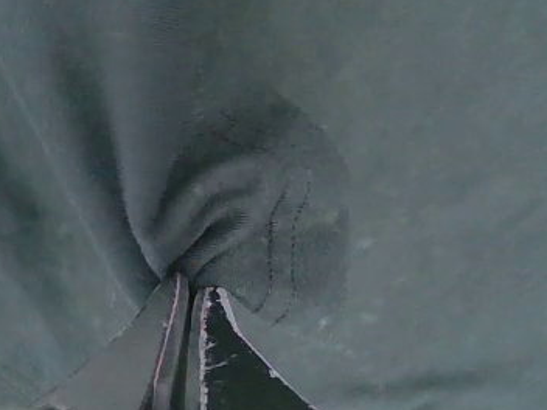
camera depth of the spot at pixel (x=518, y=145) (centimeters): 20.2
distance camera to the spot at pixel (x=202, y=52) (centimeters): 15.5
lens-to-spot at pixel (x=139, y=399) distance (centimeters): 7.5
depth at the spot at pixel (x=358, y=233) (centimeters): 19.8
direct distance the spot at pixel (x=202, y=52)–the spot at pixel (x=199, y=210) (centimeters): 4.2
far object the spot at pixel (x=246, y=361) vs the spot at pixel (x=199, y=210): spot at pixel (x=199, y=210)
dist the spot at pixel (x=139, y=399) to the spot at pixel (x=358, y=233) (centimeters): 13.1
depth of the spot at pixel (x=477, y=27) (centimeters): 17.4
